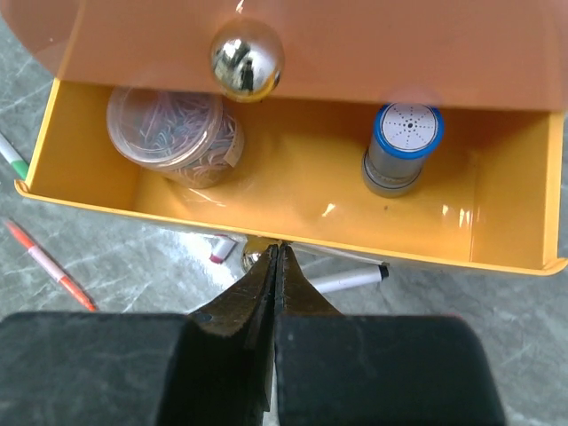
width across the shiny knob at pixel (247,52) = 2.2 centimeters
